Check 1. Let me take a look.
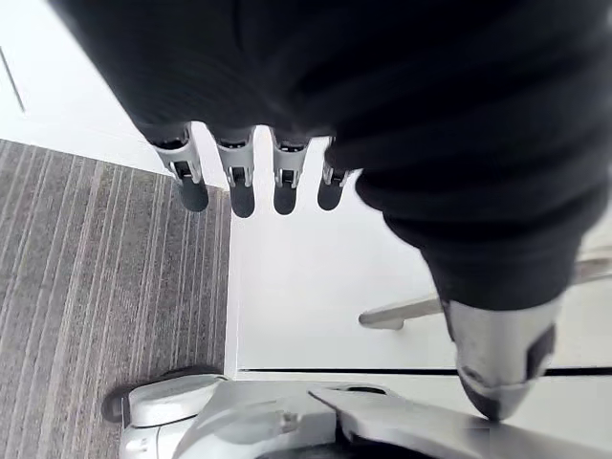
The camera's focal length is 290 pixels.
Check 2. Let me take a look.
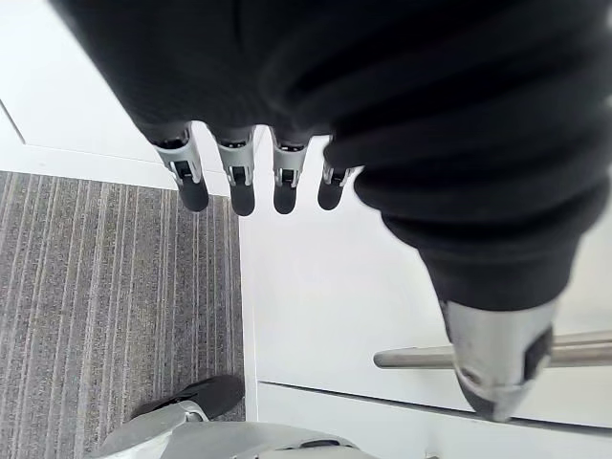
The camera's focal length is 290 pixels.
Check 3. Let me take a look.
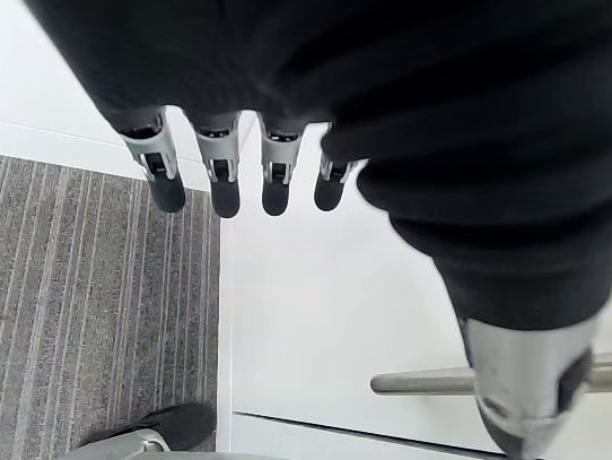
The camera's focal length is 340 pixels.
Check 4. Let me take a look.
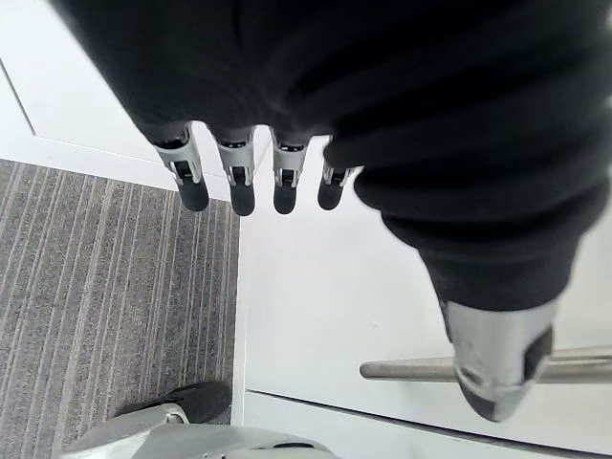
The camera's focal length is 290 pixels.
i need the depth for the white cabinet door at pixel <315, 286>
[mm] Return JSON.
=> {"estimate_mm": 347}
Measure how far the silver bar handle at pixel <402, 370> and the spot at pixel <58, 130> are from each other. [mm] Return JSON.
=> {"estimate_mm": 654}
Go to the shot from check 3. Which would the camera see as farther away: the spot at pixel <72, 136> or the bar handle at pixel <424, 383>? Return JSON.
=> {"estimate": "spot at pixel <72, 136>"}
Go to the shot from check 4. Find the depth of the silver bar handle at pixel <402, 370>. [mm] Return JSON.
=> {"estimate_mm": 148}
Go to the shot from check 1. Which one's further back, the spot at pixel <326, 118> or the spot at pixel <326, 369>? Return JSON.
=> {"estimate": "spot at pixel <326, 369>"}
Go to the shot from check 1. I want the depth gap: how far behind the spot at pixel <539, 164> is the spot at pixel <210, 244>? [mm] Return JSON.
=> {"estimate_mm": 608}
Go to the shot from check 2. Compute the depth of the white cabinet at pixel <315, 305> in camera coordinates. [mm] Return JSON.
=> {"estimate_mm": 351}
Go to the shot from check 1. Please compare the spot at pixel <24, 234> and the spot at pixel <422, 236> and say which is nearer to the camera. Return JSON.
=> {"estimate": "spot at pixel <422, 236>"}
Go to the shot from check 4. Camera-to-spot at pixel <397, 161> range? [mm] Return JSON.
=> {"estimate_mm": 56}
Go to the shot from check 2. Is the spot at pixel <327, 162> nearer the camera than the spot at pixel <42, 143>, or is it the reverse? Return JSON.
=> {"estimate": "spot at pixel <327, 162>"}
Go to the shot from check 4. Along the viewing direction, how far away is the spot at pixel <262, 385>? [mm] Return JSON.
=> {"estimate_mm": 429}
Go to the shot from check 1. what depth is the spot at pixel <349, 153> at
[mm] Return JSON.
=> {"estimate_mm": 62}
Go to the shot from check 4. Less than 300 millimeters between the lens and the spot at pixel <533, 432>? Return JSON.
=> {"estimate": true}
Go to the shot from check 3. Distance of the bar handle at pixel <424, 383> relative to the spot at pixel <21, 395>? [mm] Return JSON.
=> {"estimate_mm": 593}
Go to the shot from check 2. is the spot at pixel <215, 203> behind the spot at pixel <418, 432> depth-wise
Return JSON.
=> {"estimate": true}
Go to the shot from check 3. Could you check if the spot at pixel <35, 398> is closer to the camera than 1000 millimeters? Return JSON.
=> {"estimate": true}
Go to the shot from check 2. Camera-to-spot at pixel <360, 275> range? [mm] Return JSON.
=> {"estimate_mm": 279}
